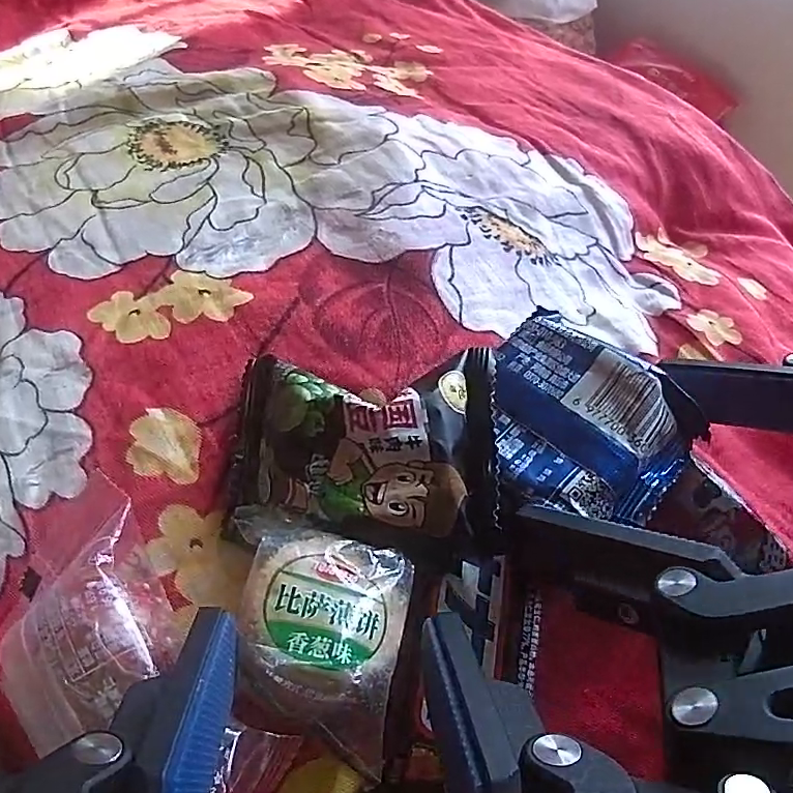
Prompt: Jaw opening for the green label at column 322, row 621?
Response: approx. 2.4 cm

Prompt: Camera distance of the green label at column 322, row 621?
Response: approx. 12.1 cm

